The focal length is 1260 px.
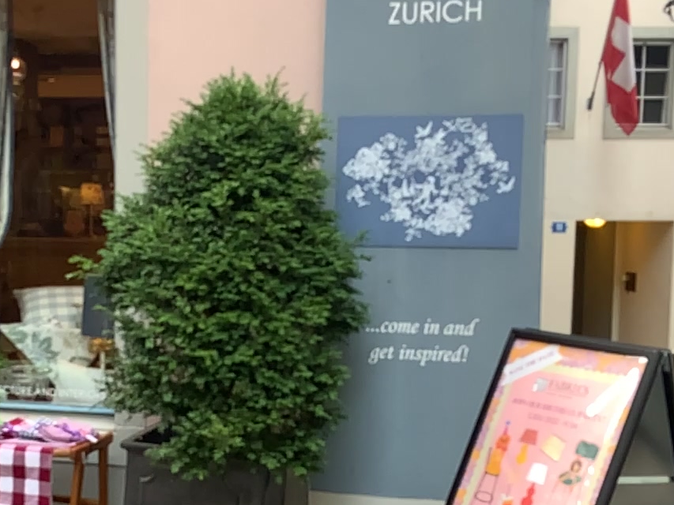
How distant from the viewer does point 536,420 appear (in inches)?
155

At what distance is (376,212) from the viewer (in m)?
4.84

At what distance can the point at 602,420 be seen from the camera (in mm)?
3684

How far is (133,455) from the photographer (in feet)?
14.1

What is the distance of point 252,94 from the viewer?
4327mm

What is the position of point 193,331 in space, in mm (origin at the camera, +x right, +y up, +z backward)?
(-469, -257, -4076)

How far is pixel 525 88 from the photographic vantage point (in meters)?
4.72

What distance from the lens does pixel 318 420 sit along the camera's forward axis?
427 centimetres

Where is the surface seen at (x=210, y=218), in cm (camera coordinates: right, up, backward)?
(-42, 11, -421)

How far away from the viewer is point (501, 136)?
187 inches

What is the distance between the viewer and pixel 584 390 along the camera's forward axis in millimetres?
3878

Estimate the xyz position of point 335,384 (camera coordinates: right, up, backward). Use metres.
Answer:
(-0.01, -0.45, -4.29)
